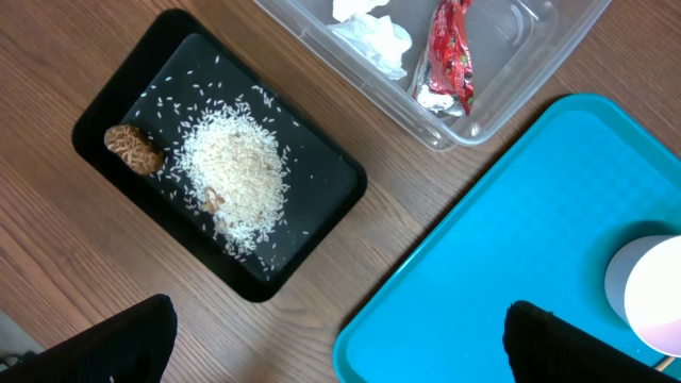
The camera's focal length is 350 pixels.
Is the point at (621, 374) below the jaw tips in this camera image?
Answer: yes
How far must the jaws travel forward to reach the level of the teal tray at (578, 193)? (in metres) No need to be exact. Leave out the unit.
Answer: 0.26
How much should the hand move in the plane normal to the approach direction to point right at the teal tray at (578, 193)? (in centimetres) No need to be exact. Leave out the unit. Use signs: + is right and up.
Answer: 26, -9
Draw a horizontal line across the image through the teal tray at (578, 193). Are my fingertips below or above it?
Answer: below
